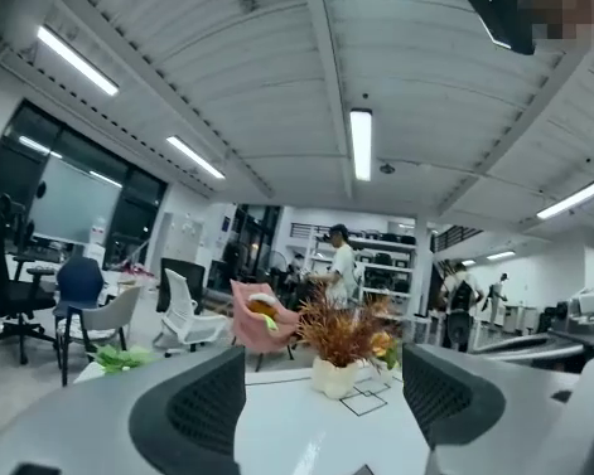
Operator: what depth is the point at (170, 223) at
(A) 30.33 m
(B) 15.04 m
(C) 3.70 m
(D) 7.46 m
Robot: C
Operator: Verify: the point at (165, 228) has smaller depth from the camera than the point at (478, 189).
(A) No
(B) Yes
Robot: A
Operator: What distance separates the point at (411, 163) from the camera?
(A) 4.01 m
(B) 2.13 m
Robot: B
